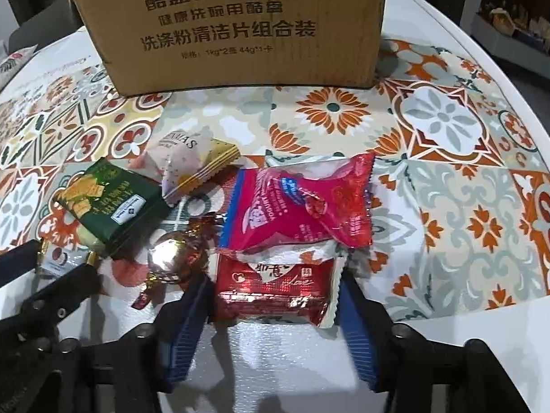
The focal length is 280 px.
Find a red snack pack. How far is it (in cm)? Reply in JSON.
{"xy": [276, 206], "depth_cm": 12.5}
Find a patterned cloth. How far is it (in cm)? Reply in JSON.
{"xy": [471, 226], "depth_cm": 13.2}
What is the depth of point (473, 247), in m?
0.126
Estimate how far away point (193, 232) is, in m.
0.135
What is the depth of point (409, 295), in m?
0.118
